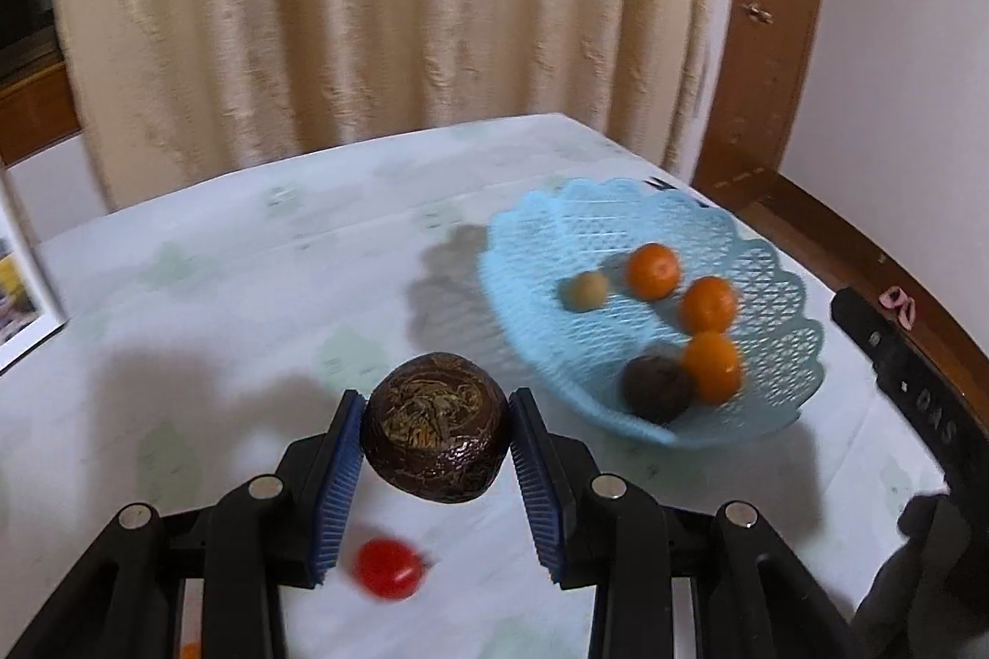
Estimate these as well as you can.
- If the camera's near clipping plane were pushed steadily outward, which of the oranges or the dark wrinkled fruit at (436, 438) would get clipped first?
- The dark wrinkled fruit.
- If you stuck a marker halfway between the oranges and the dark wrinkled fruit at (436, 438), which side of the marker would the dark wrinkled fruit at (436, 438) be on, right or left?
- Left.
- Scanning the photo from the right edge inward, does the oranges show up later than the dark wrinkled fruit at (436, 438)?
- No.
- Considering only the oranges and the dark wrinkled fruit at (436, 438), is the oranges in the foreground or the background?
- The background.
